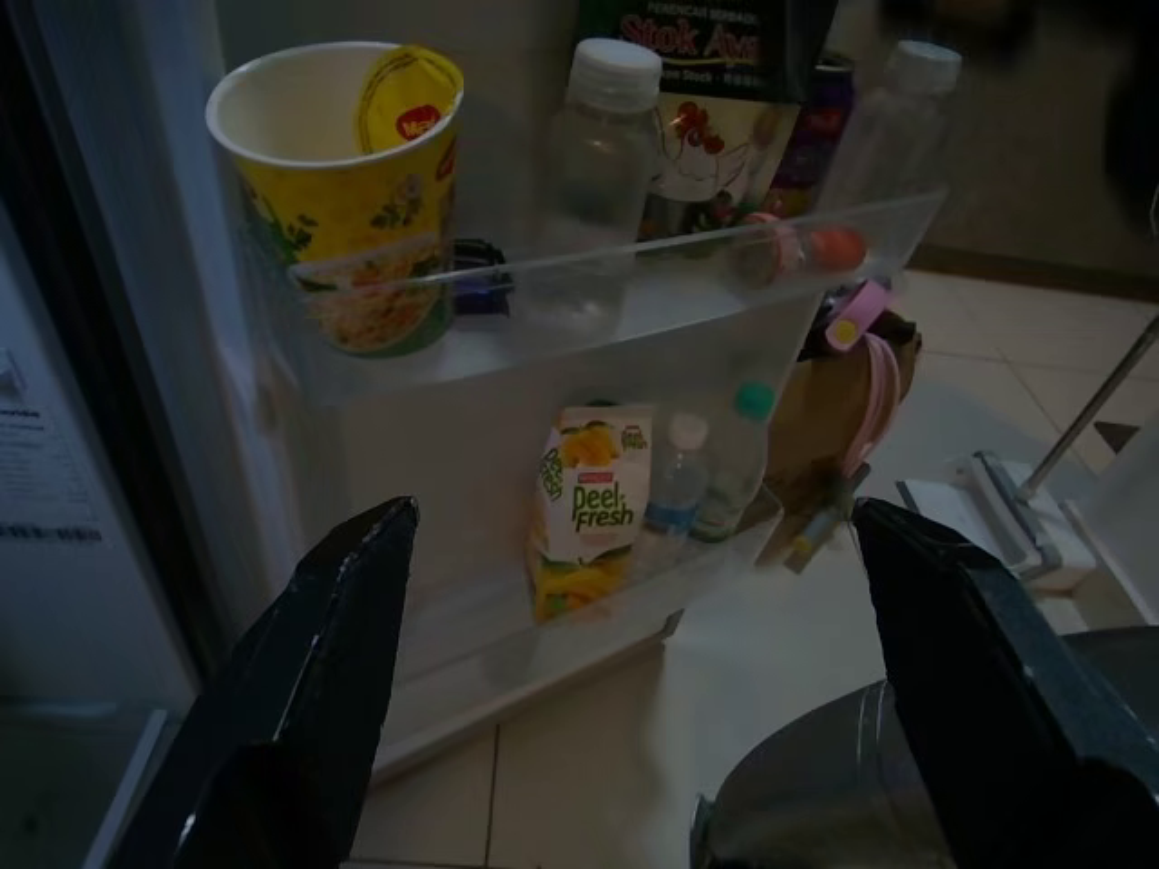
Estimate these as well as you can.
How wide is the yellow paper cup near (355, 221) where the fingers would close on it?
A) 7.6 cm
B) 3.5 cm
A)
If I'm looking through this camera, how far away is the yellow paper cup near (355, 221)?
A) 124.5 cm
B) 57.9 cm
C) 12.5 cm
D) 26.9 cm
D)
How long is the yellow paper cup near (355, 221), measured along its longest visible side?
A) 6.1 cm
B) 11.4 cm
B)
